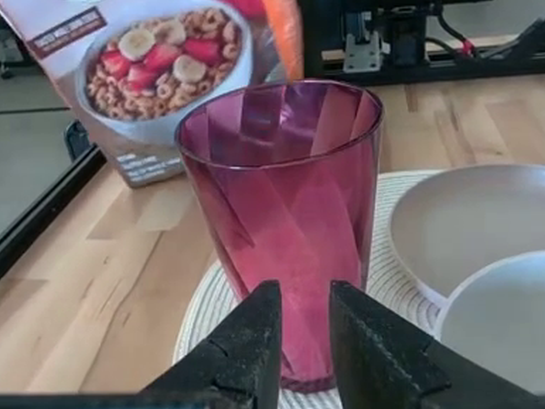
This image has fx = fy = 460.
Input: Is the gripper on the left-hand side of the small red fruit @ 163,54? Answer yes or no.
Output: No.
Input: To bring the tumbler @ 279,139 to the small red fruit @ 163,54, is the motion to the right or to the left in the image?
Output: Left.
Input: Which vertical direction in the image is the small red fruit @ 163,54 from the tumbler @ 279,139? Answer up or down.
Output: Up.
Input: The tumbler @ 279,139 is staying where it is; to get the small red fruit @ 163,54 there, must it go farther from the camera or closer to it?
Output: Closer.
